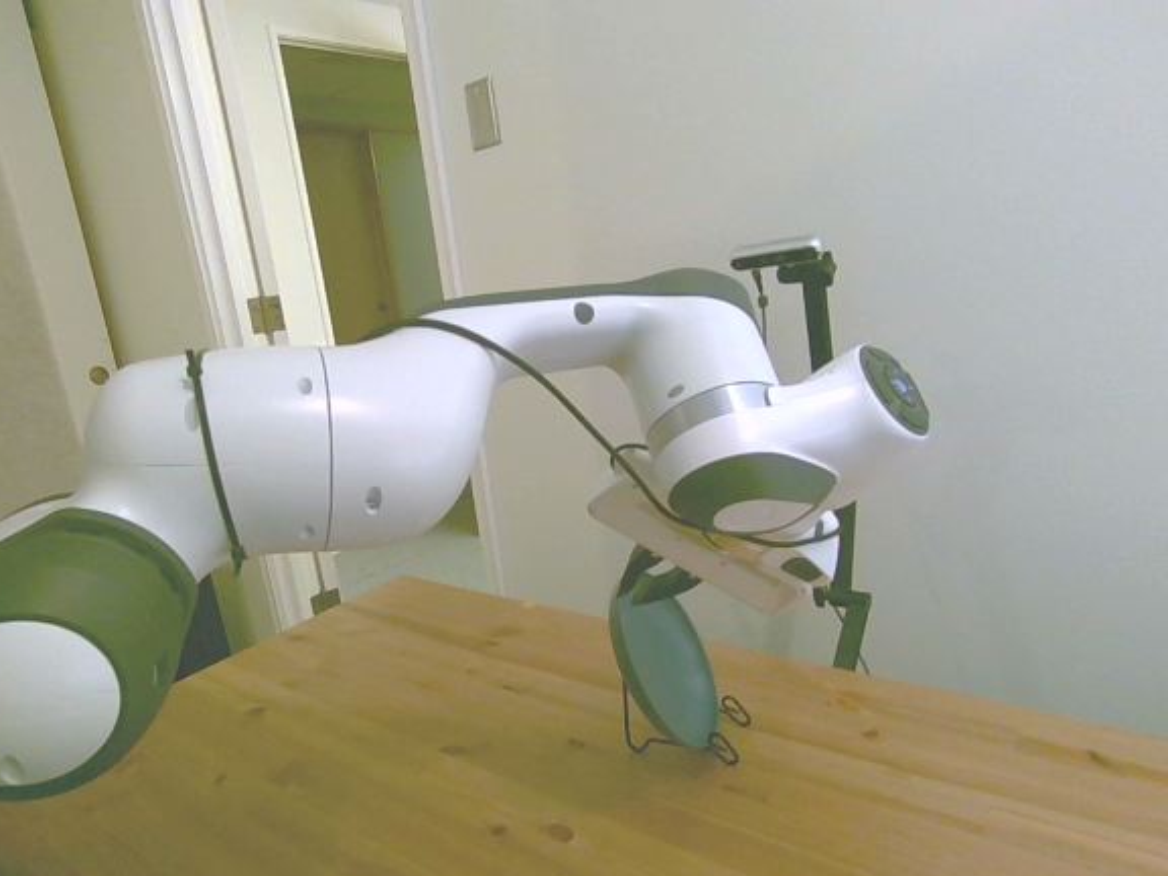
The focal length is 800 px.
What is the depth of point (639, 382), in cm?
52.2
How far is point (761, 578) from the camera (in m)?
0.66
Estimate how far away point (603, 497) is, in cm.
65.3
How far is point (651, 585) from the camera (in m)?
0.75
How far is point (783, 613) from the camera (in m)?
0.68
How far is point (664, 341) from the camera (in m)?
0.51
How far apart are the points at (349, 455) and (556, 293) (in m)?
0.19
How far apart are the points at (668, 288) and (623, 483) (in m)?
0.17
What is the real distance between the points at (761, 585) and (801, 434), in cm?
22.1
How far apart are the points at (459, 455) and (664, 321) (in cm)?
18.7
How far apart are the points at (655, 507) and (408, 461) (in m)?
0.31
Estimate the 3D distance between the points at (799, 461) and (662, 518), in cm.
18.2
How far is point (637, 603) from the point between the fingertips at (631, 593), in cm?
1.4
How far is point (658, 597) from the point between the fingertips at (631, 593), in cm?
3.6
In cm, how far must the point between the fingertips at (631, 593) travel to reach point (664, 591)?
4.8
